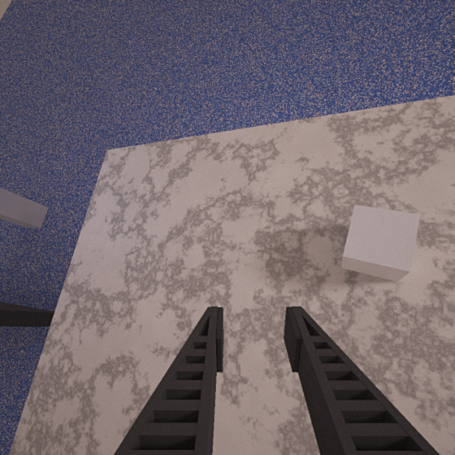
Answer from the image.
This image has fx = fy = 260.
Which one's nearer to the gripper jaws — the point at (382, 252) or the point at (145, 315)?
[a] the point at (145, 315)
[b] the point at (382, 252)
[b]

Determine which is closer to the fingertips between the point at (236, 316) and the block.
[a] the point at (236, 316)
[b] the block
[b]

